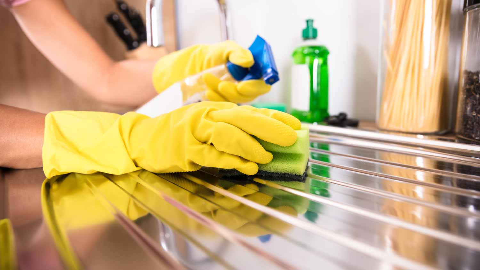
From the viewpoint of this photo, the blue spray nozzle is 48.3 centimetres away.
